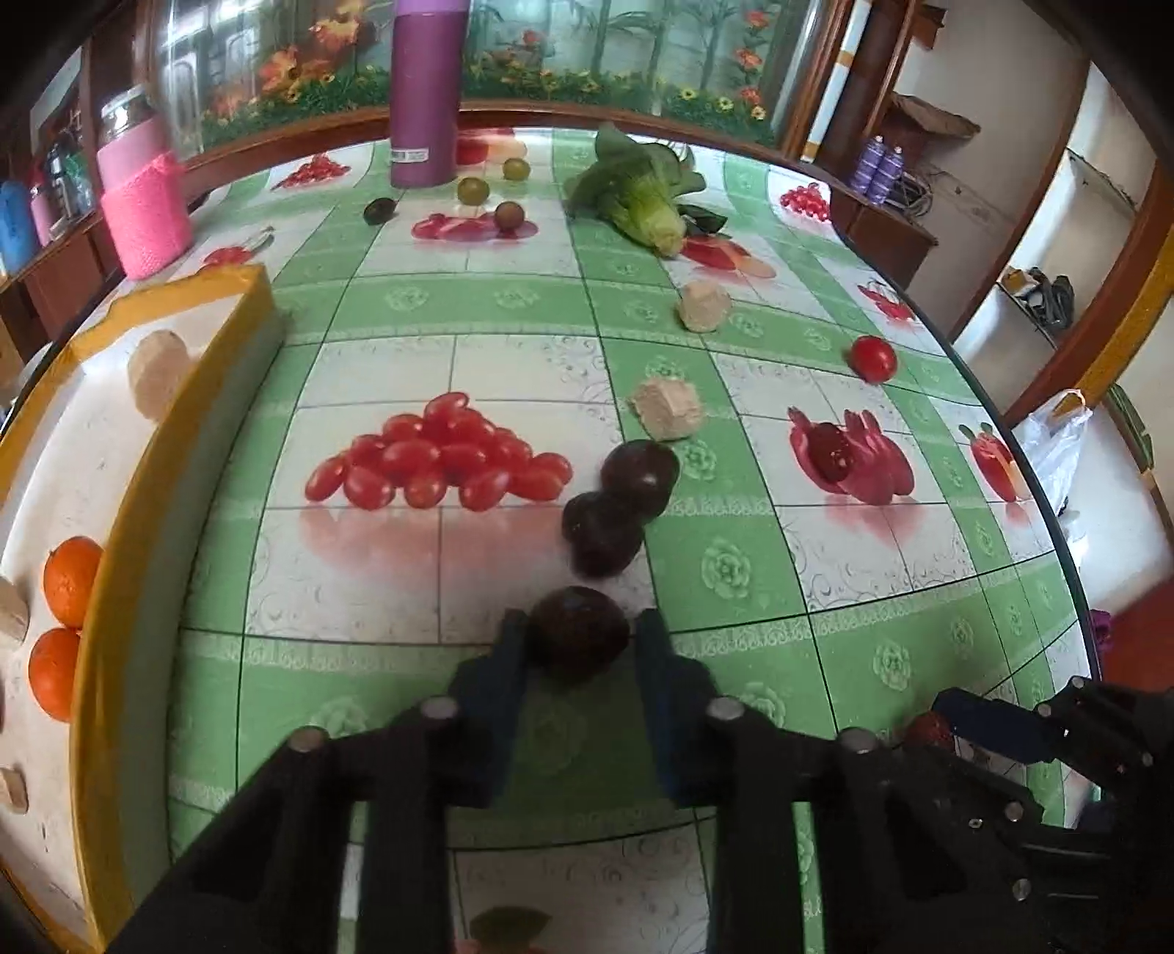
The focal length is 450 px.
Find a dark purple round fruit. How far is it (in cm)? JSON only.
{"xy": [579, 650], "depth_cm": 11.0}
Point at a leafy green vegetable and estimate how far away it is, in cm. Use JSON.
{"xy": [637, 198], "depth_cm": 25.5}
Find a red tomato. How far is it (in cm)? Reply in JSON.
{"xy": [874, 359], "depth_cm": 22.4}
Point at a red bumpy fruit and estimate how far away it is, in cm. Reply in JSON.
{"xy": [829, 451], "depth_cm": 17.9}
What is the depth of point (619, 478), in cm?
14.3
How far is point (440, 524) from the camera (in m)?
0.142
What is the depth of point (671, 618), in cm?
13.8
